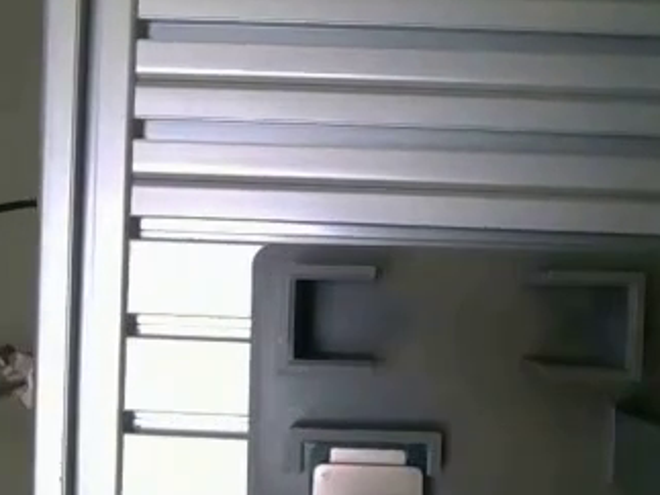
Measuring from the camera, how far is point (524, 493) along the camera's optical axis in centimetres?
31.3

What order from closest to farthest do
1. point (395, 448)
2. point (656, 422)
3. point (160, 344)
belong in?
1. point (656, 422)
2. point (395, 448)
3. point (160, 344)

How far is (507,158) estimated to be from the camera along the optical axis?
328 millimetres

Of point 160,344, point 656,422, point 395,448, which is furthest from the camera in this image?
point 160,344

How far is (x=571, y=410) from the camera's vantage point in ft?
1.032

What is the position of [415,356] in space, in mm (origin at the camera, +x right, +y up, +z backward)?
(34, -43, -317)

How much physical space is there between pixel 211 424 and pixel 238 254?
0.070 metres

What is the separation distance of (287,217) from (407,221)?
48mm

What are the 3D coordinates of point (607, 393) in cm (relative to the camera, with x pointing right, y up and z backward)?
(10.9, -5.8, -31.5)

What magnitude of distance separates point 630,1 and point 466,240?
114mm

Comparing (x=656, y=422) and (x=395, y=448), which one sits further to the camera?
(x=395, y=448)

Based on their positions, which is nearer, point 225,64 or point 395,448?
point 395,448

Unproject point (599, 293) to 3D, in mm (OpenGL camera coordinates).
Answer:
(103, -18, -310)

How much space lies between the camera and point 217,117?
33.2 cm

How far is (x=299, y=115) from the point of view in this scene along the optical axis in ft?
1.085

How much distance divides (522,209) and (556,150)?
0.027 metres

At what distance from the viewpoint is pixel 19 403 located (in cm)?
115.3

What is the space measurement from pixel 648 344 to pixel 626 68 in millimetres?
110

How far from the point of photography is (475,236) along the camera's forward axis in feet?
1.073

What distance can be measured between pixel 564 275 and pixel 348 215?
3.53 inches

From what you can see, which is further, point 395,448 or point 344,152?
point 344,152

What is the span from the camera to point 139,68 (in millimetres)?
333

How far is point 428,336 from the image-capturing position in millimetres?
318
